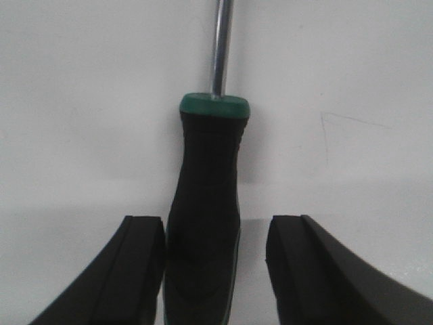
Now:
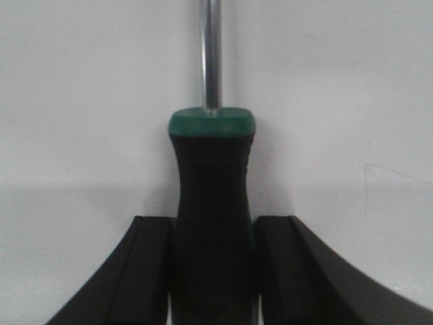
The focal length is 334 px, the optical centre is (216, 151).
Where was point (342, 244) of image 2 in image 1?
[315, 188]
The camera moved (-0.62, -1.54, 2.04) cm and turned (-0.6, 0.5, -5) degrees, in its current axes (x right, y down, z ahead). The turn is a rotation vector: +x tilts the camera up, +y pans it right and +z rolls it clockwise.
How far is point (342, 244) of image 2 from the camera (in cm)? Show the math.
Same point in image 1: (315, 188)
Lens distortion: small
Without the rotation = (315, 188) rotated by (0.6, -0.5, 5) degrees = (308, 193)
Shift in y = 193 - 244 = -51 px
Pixels from centre = 193 - 151 = 42 px
Depth = (focal length * move down - pixels from centre * move ahead) / shift = (334 * (-1.54) - 42 * 2.04) / (-51) = (-514.36 - 85.68) / (-51) = -600.04 / (-51) = 11.8 cm
